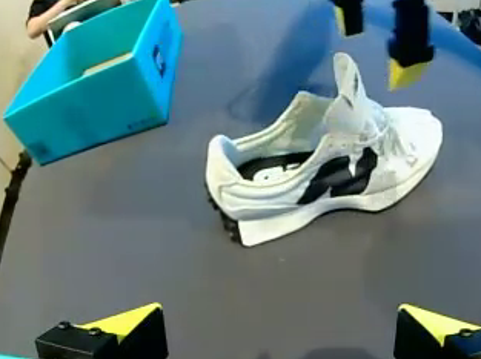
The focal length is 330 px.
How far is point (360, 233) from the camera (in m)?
0.353
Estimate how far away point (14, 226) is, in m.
0.440
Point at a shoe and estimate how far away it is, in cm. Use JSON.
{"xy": [325, 157], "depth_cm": 30.8}
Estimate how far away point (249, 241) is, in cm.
35.6
